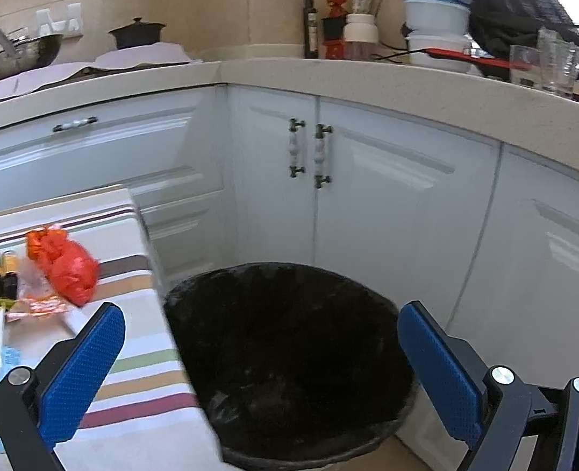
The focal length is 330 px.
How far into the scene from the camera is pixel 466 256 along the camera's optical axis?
39.3cm

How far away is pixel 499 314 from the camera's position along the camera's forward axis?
1.190ft

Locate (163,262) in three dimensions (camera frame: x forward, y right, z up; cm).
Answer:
(98.2, -39.2, -8.9)

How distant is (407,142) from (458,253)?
16.5 cm

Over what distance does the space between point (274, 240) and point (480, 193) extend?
572 millimetres

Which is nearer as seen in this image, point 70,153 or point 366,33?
point 70,153

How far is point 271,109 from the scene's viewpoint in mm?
683

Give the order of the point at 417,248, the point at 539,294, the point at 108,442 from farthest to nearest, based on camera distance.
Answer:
1. the point at 417,248
2. the point at 539,294
3. the point at 108,442

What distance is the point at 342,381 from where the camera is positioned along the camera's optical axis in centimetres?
41.8

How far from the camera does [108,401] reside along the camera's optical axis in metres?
0.170

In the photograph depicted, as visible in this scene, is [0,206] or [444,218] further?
[0,206]

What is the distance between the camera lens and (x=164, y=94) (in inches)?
29.52

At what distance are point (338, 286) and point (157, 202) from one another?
0.658m

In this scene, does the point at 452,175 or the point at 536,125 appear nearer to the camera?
the point at 536,125

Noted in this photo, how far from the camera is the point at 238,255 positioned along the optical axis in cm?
111.1

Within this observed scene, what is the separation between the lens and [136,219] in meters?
0.388

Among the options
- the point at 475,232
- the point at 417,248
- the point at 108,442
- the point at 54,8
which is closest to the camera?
the point at 108,442

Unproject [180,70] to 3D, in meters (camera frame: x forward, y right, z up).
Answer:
(0.733, -0.272, 0.415)

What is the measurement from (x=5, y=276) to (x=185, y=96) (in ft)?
2.245

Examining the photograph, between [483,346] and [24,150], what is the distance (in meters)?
1.008

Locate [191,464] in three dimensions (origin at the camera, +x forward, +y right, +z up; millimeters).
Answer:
(145, -50, -127)

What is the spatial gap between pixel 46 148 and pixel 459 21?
106.5cm

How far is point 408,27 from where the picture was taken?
700 mm
